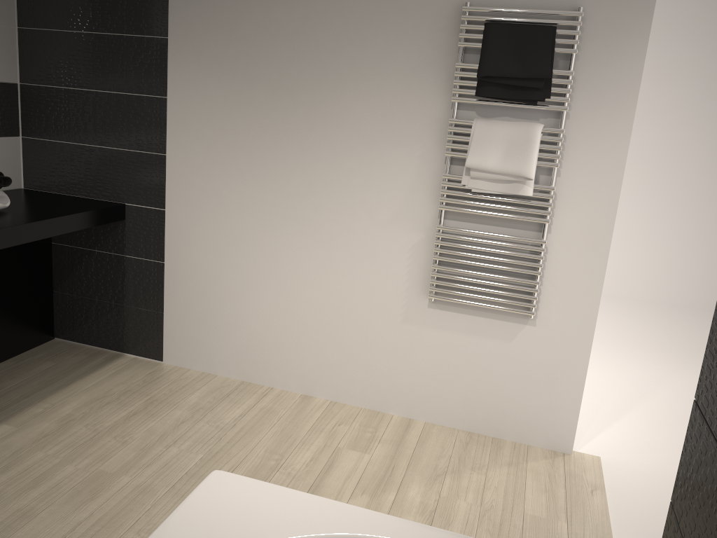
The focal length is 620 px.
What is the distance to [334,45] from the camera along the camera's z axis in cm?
276

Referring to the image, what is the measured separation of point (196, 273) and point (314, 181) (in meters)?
0.82

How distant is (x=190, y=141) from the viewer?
3.06 m

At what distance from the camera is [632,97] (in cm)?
246

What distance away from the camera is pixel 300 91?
285 centimetres

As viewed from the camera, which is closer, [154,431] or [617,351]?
[154,431]

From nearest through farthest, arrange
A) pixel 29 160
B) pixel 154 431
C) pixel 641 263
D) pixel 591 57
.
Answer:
pixel 591 57 → pixel 154 431 → pixel 29 160 → pixel 641 263

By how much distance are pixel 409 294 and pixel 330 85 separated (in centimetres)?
102

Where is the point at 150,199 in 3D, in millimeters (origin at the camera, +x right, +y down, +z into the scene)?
(-1069, -253, 3185)

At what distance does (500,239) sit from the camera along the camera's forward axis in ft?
8.91

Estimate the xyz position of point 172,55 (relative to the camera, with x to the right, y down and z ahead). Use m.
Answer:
(-0.90, -0.93, 2.99)

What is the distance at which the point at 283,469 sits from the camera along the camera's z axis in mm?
2509

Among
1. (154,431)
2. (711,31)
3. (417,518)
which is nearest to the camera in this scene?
(417,518)

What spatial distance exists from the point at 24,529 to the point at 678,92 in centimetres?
525

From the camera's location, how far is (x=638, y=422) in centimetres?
319

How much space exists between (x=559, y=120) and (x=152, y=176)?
197 centimetres

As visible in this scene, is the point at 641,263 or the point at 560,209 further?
the point at 641,263

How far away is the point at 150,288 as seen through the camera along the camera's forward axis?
3.29 metres

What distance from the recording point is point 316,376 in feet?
10.2

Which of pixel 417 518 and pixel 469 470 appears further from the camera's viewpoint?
pixel 469 470

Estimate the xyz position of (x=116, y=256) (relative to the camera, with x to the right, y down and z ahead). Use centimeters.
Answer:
(-129, 4, 332)

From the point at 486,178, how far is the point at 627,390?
5.80 ft

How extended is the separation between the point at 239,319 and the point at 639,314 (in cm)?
344
